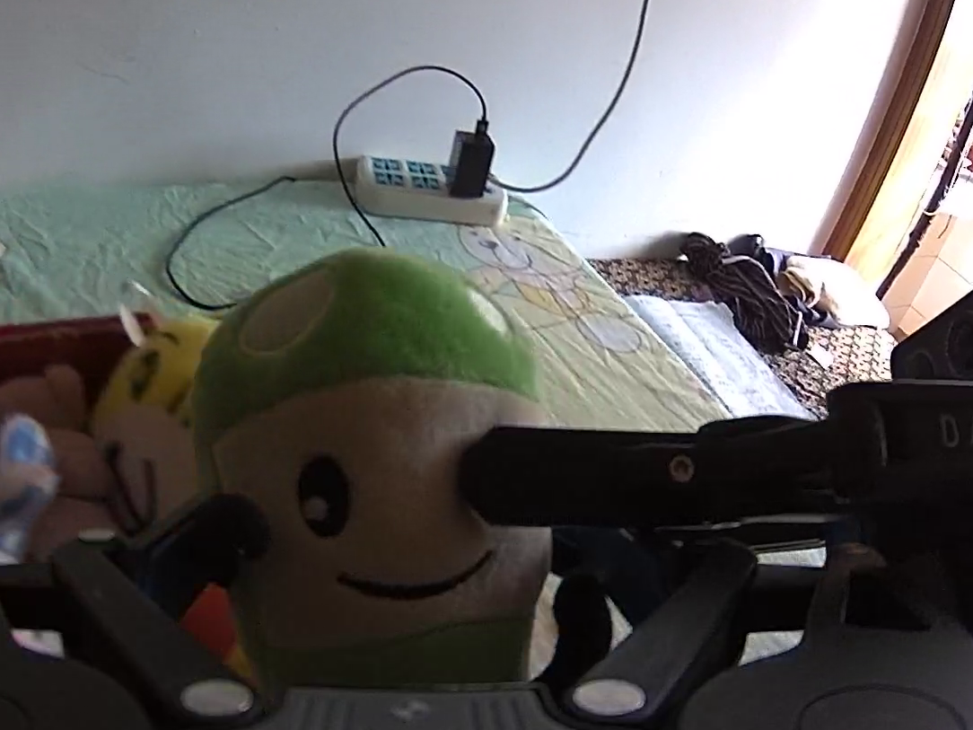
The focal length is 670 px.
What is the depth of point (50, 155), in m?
0.596
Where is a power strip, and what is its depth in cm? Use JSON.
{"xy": [392, 187], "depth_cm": 70.3}
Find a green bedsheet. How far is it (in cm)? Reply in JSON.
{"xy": [58, 251], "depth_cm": 53.5}
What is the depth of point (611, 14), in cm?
75.9
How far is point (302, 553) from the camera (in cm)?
11.6
